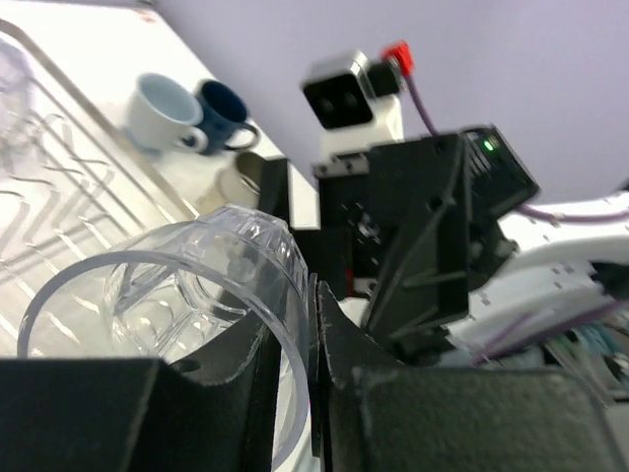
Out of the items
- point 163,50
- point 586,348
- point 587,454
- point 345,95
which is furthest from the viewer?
point 586,348

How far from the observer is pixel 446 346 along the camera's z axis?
519 mm

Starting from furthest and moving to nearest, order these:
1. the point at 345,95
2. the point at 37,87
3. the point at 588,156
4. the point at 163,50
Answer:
the point at 163,50, the point at 588,156, the point at 37,87, the point at 345,95

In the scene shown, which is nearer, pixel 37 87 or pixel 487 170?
pixel 487 170

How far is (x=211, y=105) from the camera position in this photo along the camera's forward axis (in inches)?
25.31

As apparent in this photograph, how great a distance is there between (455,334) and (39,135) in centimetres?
56.7

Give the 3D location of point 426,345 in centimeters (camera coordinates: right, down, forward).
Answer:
(15.1, 14.7, 52.8)

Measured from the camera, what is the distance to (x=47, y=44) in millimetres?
550

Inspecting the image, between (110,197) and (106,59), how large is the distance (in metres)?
0.271

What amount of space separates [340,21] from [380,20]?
0.076m

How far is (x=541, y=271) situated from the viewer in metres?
0.483

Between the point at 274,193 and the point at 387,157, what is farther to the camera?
the point at 274,193

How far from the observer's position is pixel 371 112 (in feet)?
0.837

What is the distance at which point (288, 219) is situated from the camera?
27.3cm

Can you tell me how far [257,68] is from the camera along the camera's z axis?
817 millimetres

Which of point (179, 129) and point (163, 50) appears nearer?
point (179, 129)

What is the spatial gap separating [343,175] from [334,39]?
583 millimetres

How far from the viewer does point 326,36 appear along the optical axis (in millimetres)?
745

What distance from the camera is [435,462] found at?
31 millimetres

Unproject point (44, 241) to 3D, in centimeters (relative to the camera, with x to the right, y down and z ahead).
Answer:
(-27.5, 0.5, 40.0)

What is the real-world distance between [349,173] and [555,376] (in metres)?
0.231

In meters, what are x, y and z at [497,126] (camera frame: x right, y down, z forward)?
(0.328, -0.196, 0.704)

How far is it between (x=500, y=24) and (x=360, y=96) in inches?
21.52
